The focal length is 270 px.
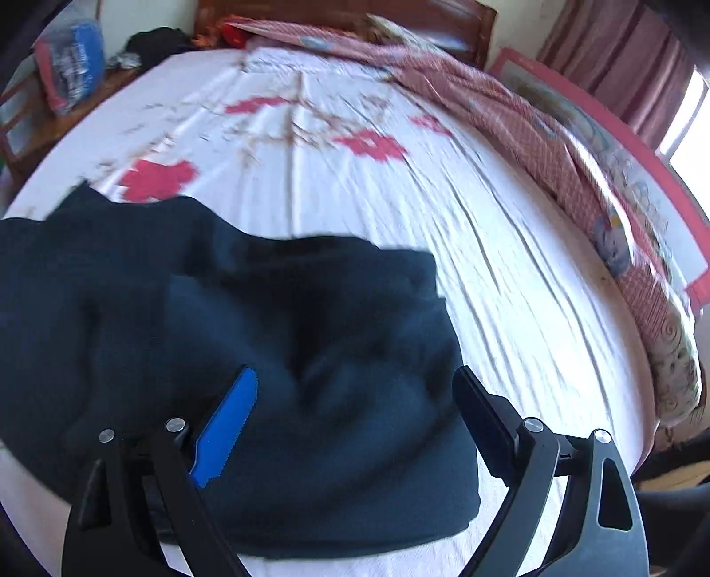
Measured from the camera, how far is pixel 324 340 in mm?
148

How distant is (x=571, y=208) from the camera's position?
40.0cm

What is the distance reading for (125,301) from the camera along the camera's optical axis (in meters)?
0.108

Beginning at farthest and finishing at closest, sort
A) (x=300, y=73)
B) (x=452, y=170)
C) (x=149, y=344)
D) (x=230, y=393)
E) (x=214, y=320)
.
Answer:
(x=300, y=73) → (x=452, y=170) → (x=214, y=320) → (x=149, y=344) → (x=230, y=393)

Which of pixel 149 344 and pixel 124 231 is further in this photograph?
pixel 124 231

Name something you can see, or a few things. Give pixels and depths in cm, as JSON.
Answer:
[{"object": "white floral bed sheet", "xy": [443, 199], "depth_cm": 31.8}]

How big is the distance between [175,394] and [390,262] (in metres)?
0.139

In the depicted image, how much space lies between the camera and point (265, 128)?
313 mm

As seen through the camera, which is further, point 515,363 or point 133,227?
point 515,363

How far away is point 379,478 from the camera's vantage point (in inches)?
4.48

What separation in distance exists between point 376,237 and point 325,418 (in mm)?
168

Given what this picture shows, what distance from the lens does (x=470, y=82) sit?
570 mm

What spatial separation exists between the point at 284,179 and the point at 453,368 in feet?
0.777

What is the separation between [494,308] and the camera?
242 millimetres

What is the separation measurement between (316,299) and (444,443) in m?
0.110

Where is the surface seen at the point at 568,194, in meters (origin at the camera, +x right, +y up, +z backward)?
(0.426, 0.205, -0.398)

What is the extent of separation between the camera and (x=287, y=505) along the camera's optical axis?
9.8 centimetres

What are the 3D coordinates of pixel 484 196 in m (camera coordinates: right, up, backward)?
(0.193, 0.150, -0.357)
